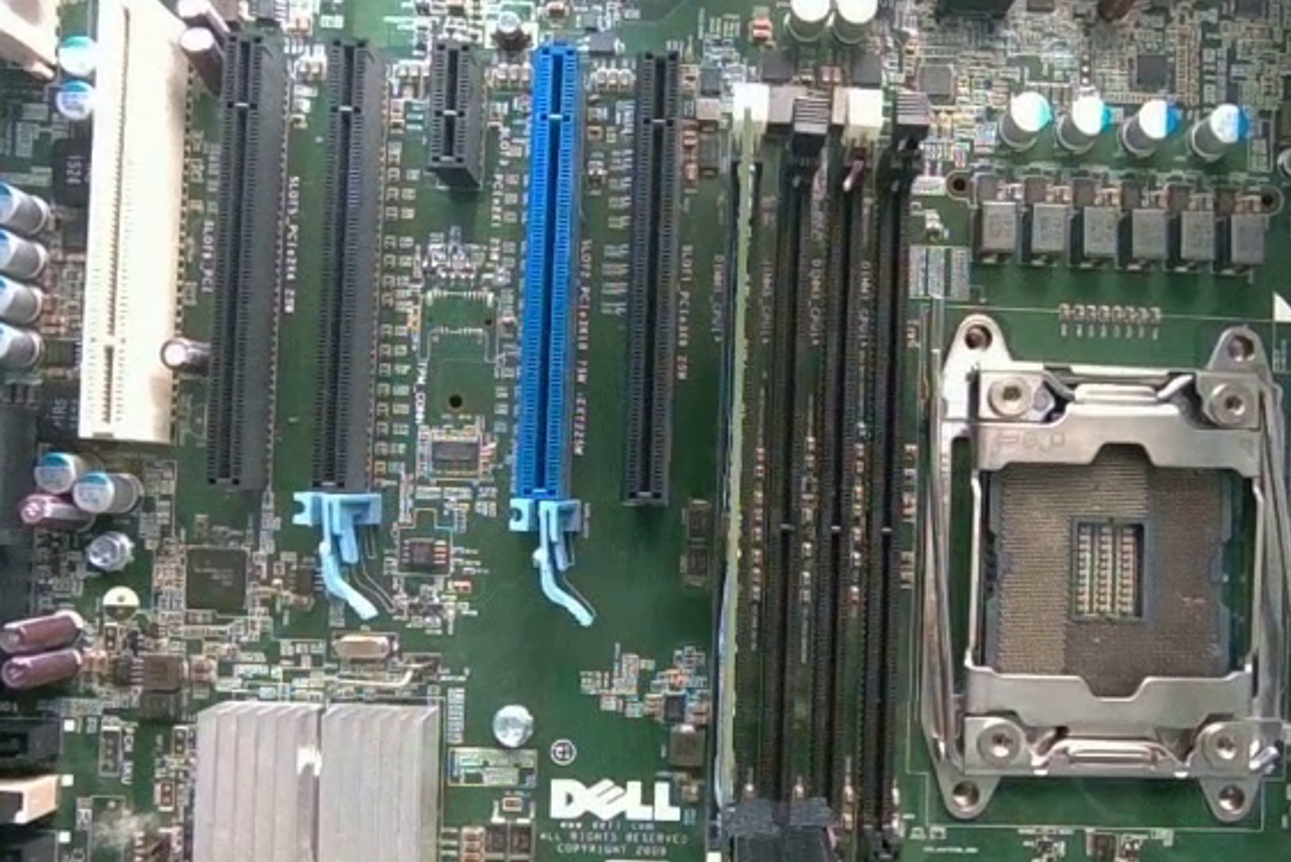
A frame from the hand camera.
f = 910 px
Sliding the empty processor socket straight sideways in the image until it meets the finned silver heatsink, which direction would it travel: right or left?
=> left
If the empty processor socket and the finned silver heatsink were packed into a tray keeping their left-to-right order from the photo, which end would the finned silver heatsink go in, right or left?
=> left
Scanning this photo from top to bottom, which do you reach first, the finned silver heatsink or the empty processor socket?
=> the empty processor socket
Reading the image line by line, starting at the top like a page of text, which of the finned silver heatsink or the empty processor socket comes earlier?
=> the empty processor socket
